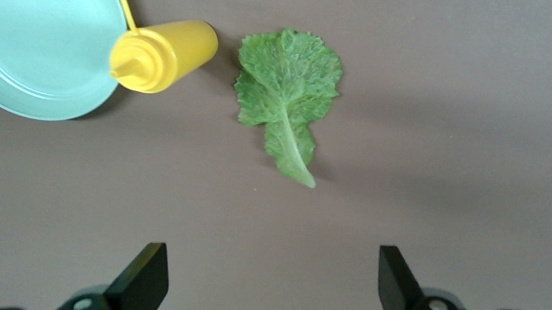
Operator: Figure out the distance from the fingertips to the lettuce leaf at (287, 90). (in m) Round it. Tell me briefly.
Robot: The distance from the fingertips to the lettuce leaf at (287, 90) is 0.24 metres.
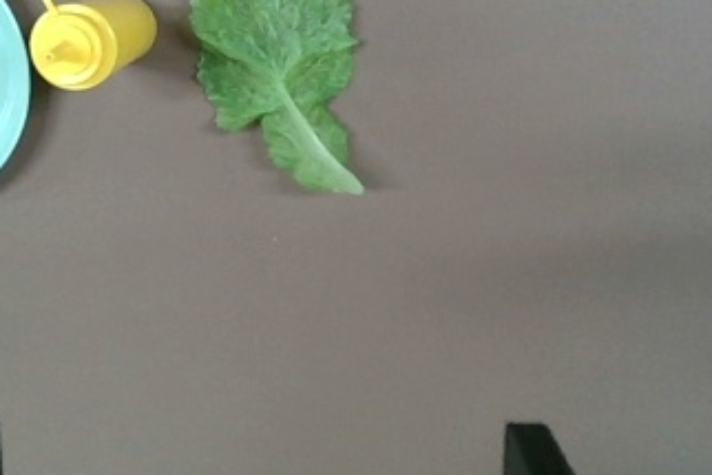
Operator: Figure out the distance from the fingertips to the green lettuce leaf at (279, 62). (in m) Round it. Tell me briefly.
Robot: The distance from the fingertips to the green lettuce leaf at (279, 62) is 0.44 metres.
